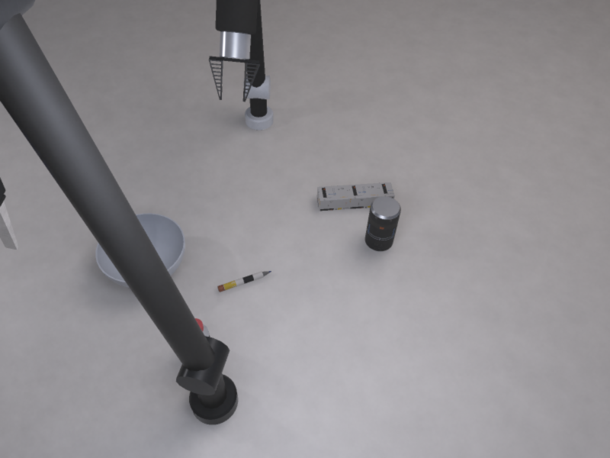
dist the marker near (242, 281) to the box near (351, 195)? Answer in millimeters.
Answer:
340 mm.
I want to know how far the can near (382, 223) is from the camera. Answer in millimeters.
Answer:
1101 mm.
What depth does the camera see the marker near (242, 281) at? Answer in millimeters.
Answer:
1109 mm.
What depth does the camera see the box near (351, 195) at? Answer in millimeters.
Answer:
1239 mm.
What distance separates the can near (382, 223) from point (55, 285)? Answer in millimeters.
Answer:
718 mm.
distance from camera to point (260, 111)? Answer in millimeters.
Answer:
1410 mm.
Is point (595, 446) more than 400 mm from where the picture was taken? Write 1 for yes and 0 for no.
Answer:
1
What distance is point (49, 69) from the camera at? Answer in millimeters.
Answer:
433 mm.
